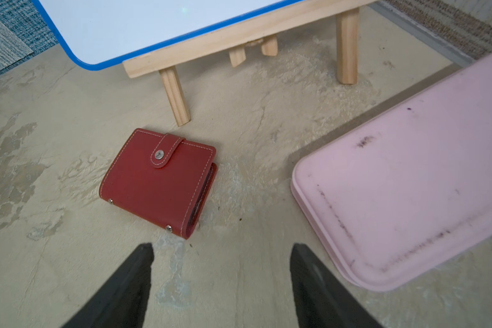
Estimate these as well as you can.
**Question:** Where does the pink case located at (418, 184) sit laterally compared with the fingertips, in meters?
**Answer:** Right by 0.131 meters.

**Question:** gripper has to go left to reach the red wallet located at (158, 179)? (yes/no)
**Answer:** Yes.

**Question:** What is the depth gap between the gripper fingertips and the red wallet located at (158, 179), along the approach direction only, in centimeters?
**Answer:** 10.5 centimeters.

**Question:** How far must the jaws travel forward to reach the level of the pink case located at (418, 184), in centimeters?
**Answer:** 5.2 centimeters.

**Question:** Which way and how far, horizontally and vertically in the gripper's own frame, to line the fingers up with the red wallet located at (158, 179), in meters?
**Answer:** Left by 0.063 meters / down by 0.041 meters.

